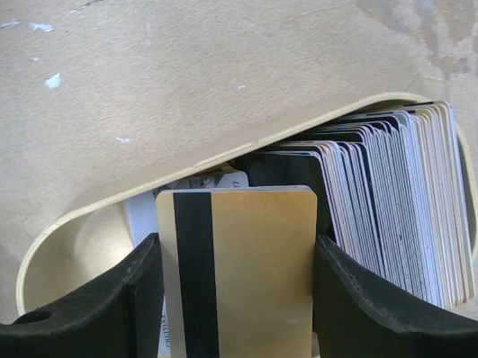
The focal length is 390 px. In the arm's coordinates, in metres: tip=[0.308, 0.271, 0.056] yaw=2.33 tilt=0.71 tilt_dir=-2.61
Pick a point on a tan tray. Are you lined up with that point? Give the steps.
Tan tray: pixel (78, 248)
Where the gripper would land, going straight down: (239, 241)
Gap right in the image ≈ -0.069 m
Gap up in the image ≈ -0.016 m
Image right, in the arm's axes = (cos(yaw), sin(yaw)) = (cos(2.33), sin(2.33)) = (-0.688, 0.725)
Image up, in the arm's axes = (-sin(yaw), cos(yaw)) = (-0.725, -0.688)
Move = gap right × image right + gap up × image up = -0.069 × (-0.688, 0.725) + (-0.016) × (-0.725, -0.688) = (0.059, -0.039) m
Target = tip + move = (0.308, 0.271) + (0.059, -0.039) = (0.367, 0.232) m
Distance to move = √(0.059² + (-0.039)²) = 0.071 m
Lined up (within 0.02 m)? 0.071 ≥ 0.02, so no
